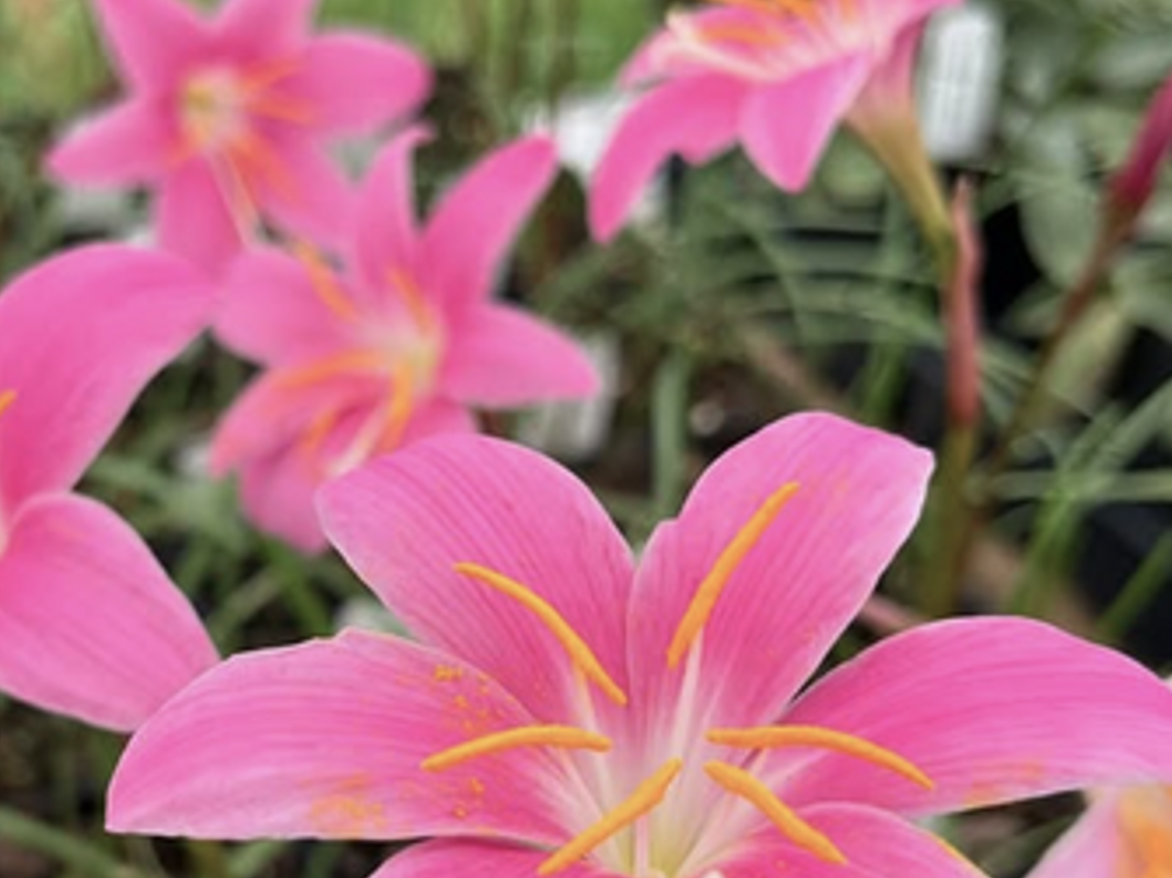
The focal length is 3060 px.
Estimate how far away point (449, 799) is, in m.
0.225
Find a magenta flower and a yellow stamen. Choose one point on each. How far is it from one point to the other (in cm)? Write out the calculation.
Magenta flower: at (638, 816), depth ≈ 22.3 cm
Yellow stamen: at (823, 743), depth ≈ 22.7 cm
Difference in the image plane ≈ 1.5 cm
Depth difference = 22.7 - 22.3 = 0.4 cm
Total distance = √(difference in the image plane² + depth difference²) = √(1.5² + 0.4²) = 1.6 cm
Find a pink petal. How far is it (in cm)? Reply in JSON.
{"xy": [337, 750], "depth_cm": 22.5}
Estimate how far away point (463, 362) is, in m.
0.344
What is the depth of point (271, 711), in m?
0.226
